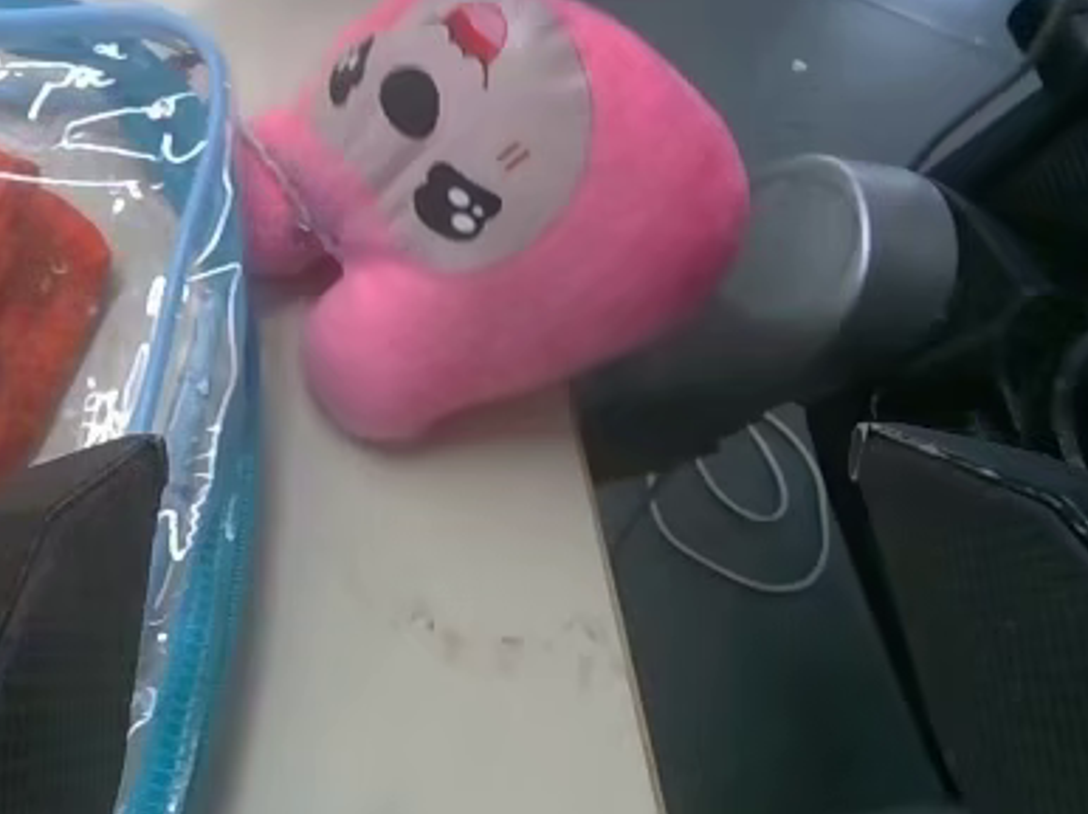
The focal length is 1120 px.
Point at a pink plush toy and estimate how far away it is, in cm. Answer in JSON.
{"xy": [522, 195], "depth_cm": 20.3}
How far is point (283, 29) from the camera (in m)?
0.277
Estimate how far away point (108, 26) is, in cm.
25.4
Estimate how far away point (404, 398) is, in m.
0.221
